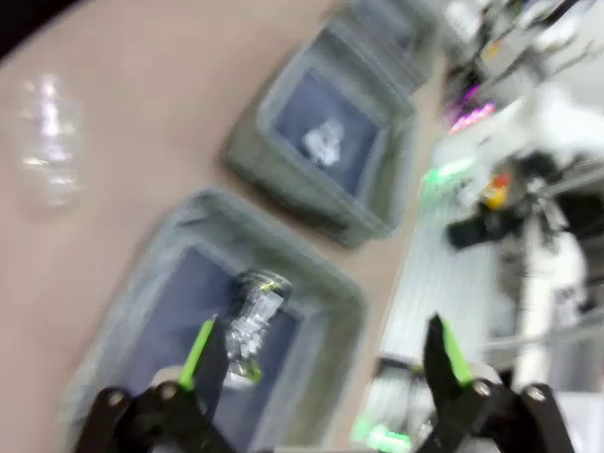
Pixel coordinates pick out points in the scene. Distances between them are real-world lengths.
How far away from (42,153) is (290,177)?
26.6 cm

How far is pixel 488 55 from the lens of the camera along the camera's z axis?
1.70 m

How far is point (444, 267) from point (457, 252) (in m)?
0.09

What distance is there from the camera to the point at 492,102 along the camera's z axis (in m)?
2.19

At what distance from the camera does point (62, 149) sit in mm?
308

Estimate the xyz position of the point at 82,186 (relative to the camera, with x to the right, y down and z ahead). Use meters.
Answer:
(-0.221, -0.041, 0.314)

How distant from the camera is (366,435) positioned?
22.12 inches

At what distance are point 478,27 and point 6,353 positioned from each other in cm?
213.6

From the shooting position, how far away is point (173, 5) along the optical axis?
1.409ft

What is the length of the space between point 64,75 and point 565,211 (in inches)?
120.84

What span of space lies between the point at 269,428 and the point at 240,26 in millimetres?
550

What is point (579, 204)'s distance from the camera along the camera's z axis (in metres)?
2.20

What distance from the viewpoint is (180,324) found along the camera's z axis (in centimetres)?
33.1

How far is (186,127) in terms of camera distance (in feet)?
1.30

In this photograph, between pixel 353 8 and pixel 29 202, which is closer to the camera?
pixel 29 202

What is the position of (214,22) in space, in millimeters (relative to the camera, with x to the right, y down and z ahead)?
(-130, -304, 462)

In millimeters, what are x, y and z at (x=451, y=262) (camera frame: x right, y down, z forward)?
(377, 91, 852)

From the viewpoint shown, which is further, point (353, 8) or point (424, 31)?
point (424, 31)

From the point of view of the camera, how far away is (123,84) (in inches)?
14.27

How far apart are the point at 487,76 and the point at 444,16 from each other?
0.42m

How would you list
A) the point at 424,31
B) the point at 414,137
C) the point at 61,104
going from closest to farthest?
the point at 61,104, the point at 414,137, the point at 424,31

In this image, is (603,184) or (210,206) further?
(603,184)

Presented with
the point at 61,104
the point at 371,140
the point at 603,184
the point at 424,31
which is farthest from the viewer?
the point at 603,184
